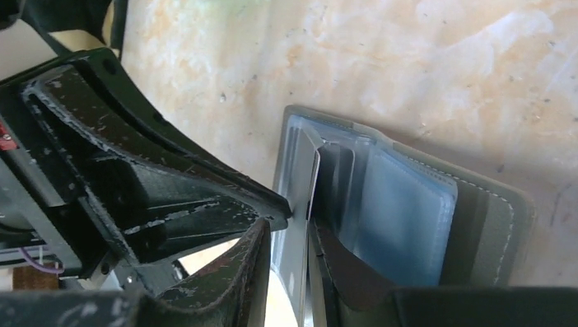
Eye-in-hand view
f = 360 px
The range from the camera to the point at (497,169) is 12.8 cm.
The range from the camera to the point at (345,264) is 9.3 cm.
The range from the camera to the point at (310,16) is 20.5 cm.
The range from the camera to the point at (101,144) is 14.9 cm.
